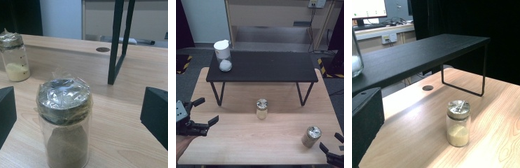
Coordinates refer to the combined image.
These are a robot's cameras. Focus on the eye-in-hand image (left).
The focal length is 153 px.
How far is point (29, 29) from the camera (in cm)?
155.6
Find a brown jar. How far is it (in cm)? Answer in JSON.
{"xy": [66, 122], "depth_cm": 16.3}
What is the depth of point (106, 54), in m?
0.602
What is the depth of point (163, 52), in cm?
58.8
